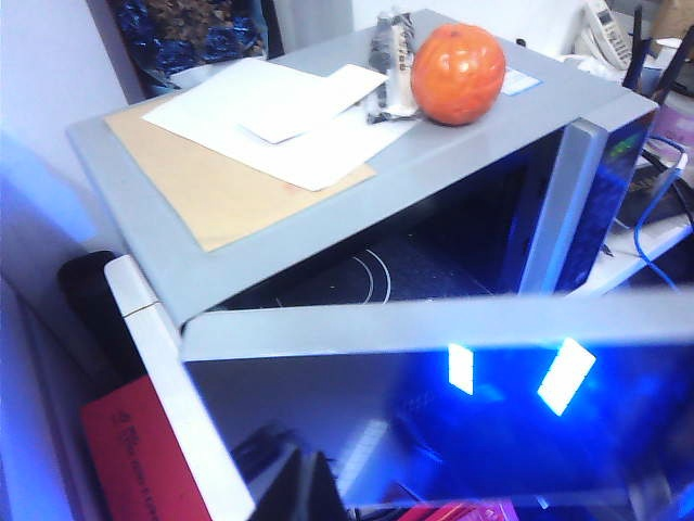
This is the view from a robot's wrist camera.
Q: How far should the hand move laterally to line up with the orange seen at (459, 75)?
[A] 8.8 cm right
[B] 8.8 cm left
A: A
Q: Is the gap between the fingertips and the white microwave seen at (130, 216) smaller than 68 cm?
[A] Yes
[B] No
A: A
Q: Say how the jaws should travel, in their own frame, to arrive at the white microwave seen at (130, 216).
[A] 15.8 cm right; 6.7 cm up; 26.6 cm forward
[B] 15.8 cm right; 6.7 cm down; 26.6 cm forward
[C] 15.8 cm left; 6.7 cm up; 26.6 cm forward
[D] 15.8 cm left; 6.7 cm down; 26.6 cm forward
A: D
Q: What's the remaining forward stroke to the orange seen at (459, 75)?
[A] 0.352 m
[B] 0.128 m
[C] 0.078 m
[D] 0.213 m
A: A
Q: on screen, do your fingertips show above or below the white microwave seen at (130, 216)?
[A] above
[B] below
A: B
